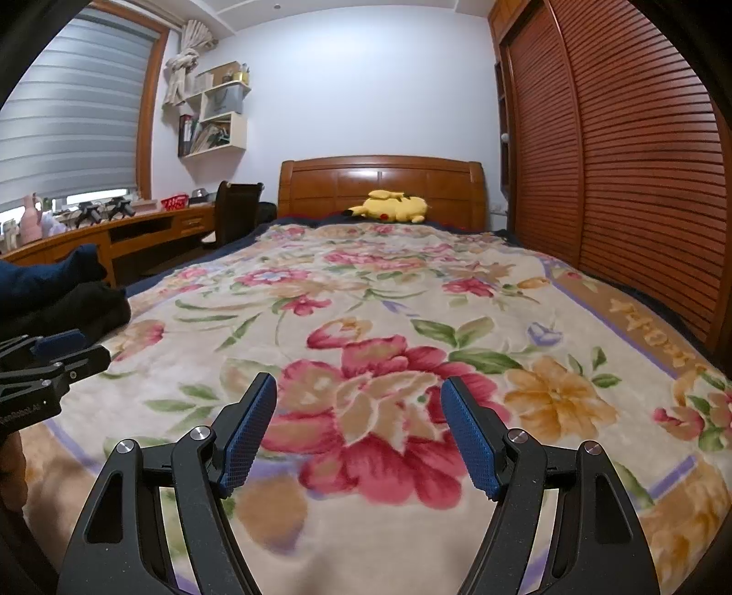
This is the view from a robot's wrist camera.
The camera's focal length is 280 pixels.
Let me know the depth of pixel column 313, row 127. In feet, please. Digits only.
5.8
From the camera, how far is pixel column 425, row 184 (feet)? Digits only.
5.7
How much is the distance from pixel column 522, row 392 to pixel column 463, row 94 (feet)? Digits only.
7.0
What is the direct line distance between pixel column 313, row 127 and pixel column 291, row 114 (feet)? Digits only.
0.7
